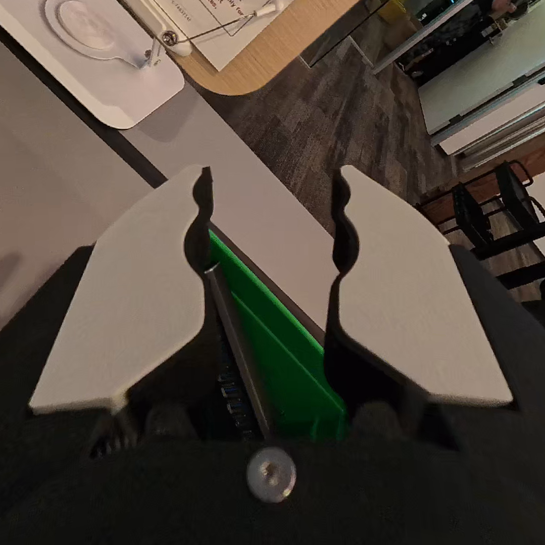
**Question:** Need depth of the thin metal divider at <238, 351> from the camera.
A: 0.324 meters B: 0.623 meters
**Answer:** A

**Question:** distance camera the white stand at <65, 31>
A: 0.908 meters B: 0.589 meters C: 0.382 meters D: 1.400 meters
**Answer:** C

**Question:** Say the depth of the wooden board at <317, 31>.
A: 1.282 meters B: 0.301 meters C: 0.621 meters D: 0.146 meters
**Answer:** B

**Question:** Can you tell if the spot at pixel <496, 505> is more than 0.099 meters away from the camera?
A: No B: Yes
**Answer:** A

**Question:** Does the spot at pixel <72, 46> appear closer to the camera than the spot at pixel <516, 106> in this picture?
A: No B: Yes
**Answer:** B

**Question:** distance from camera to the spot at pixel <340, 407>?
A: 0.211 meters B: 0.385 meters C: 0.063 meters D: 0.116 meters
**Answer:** B

